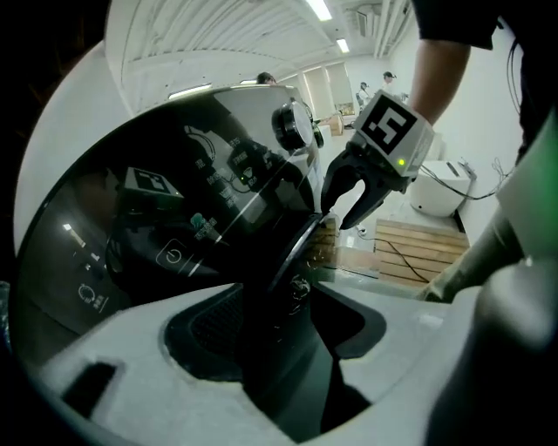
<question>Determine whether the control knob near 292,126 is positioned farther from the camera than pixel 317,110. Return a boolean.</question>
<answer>false</answer>
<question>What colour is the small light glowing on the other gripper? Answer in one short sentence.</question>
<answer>The small light is yellow-green.</answer>
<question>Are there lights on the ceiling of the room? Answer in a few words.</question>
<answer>Yes, there are ceiling lights.</answer>
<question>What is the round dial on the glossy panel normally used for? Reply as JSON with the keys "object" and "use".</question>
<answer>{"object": "round dial", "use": "turning to choose or adjust a setting on the appliance"}</answer>
